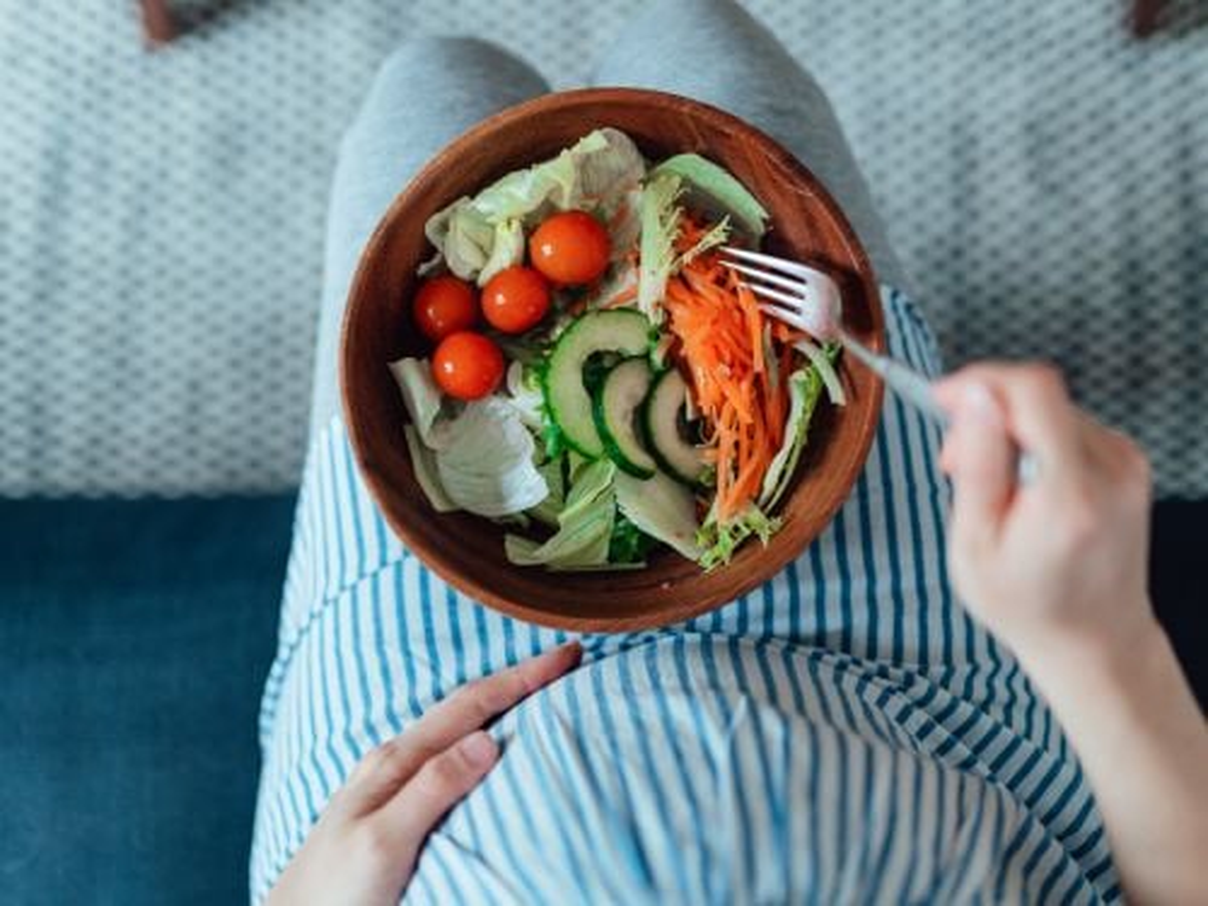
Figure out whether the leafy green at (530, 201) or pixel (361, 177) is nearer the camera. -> the leafy green at (530, 201)
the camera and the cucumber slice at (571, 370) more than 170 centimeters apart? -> no
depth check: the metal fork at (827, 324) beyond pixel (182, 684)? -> no
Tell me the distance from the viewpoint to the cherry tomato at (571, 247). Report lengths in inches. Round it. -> about 36 inches
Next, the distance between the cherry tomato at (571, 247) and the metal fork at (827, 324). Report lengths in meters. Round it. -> about 0.12 meters
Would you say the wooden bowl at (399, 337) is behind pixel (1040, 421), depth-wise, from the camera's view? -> yes
